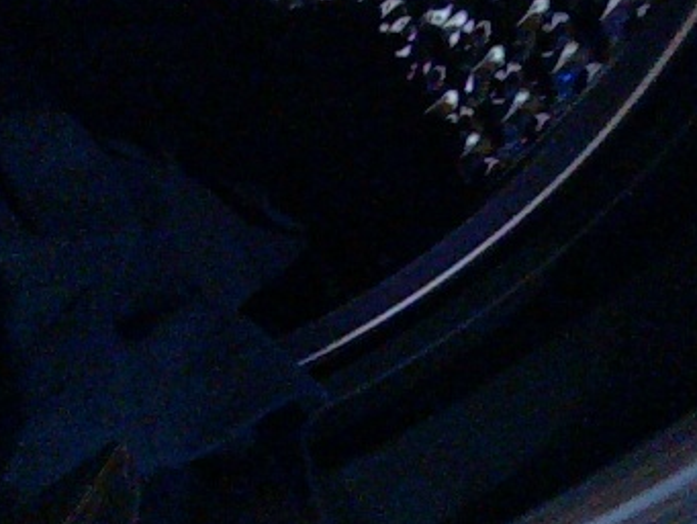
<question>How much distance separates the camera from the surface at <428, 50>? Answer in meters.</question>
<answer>Roughly 0.467 m from the viewpoint.</answer>
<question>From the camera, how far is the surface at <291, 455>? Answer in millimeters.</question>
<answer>That's 220 mm.</answer>
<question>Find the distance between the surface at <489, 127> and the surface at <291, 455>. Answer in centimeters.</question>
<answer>Looks like 26.3 cm.</answer>
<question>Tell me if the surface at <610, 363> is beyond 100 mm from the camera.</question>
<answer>Yes.</answer>
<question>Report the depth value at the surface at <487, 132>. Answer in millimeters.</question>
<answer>About 435 mm from the camera.</answer>
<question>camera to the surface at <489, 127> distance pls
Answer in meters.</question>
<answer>0.435 m from the camera.</answer>
